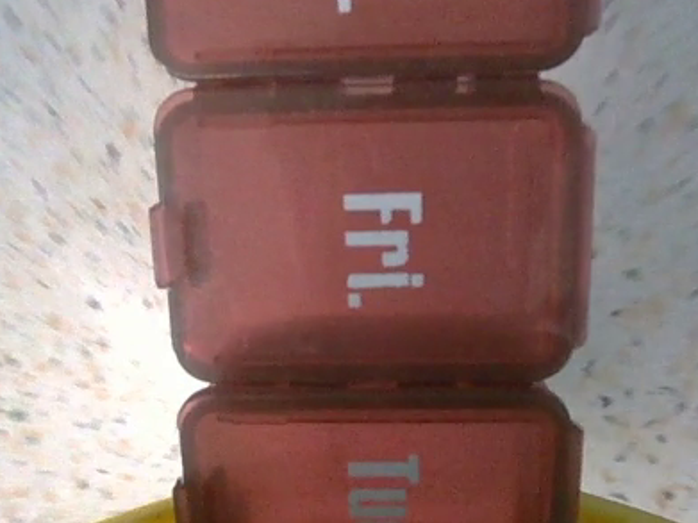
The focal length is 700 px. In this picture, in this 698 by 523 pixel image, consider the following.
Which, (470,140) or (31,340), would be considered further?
(31,340)

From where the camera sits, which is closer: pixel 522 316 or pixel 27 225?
pixel 522 316

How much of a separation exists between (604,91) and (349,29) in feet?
0.316

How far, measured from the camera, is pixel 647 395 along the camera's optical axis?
0.459 ft

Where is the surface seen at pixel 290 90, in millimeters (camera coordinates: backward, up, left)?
(-62, 15, 5)

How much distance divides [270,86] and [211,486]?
3.9cm

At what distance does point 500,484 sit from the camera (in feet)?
0.217

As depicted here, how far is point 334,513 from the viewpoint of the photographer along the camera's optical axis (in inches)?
2.69

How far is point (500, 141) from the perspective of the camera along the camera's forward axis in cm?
6.0

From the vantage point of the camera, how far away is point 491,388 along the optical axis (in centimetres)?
6.6

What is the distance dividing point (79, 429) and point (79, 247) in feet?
0.144

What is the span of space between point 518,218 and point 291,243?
20 millimetres

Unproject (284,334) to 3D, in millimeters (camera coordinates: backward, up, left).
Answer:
(-66, -7, 6)

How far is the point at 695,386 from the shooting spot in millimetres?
138

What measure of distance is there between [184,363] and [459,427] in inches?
1.06

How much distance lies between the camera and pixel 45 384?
0.562 feet

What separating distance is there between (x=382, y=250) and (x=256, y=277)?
1.2cm

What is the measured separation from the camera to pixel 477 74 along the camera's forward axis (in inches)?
2.37

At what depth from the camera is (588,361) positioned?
0.142 meters

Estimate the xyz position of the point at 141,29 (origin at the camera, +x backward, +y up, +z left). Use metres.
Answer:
(-0.161, 0.053, 0.047)
